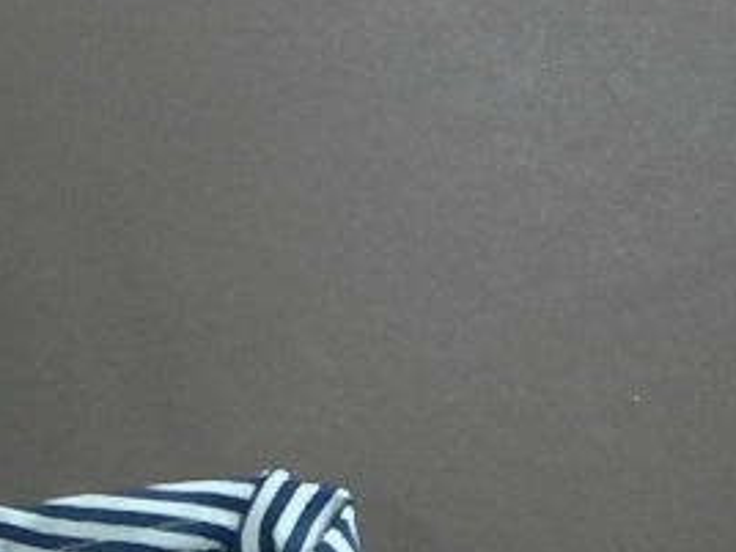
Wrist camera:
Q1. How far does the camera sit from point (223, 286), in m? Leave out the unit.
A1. 0.272

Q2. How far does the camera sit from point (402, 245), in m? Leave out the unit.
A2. 0.269

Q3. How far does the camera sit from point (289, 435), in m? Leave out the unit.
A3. 0.257

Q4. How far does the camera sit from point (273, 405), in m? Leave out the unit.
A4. 0.260

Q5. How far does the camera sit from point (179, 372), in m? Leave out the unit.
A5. 0.266

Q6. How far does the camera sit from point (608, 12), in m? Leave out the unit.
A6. 0.283

